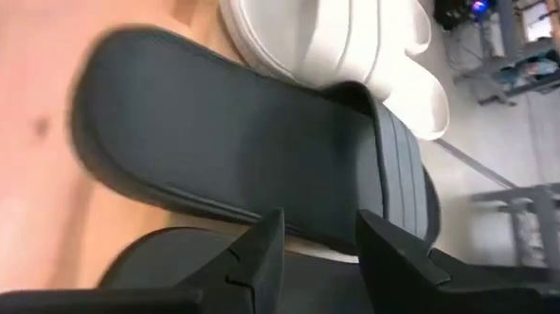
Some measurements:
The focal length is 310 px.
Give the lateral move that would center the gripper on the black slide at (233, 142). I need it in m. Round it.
0.04 m left
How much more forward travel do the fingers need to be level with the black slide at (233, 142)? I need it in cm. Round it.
~6 cm
